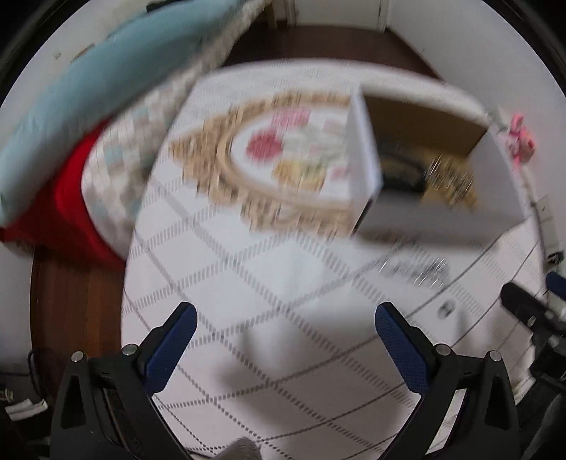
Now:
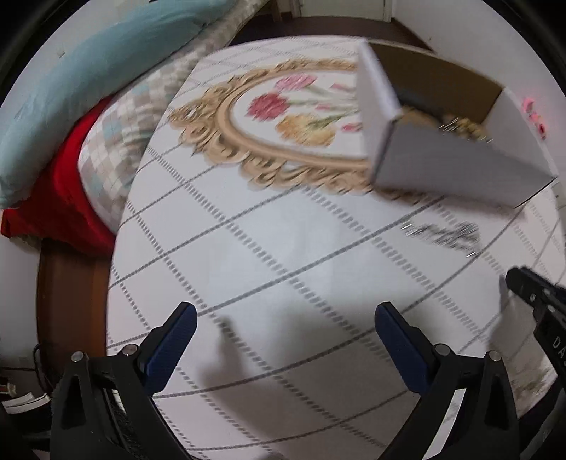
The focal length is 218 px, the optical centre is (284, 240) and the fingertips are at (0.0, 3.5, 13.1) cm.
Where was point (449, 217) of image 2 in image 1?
[423, 254]
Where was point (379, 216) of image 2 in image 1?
[360, 256]
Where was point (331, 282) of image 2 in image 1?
[317, 312]
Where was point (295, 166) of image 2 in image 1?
[289, 209]
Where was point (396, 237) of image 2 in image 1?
[374, 274]
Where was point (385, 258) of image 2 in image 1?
[364, 292]
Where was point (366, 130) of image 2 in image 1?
[353, 175]
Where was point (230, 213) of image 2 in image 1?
[232, 250]
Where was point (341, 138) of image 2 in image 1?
[330, 182]
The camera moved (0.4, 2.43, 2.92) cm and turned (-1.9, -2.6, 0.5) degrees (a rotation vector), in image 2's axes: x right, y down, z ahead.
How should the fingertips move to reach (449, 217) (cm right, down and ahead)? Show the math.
Same point in image 1: (423, 254)
Lens distortion: too large to triangulate
Depth: about 13.6 cm
Right of the camera: about 13.2 cm
Down from the camera: about -1.8 cm
Offset = (right, down, depth) - fingertips = (13.2, -1.8, 13.6) - (0.0, 3.5, 13.1) = (13.2, -5.3, 0.5) cm
Would the fingertips close on that exact spot? no
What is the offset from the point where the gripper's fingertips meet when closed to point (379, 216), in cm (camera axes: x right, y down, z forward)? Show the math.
Same point in image 1: (360, 256)
Lens distortion: too large to triangulate
Depth: about 14.5 cm
Right of the camera: about 6.8 cm
Down from the camera: about -1.7 cm
Offset = (right, down, depth) - fingertips = (6.8, -1.7, 14.5) - (0.0, 3.5, 13.1) = (6.8, -5.2, 1.4) cm
Would the fingertips close on that exact spot? no
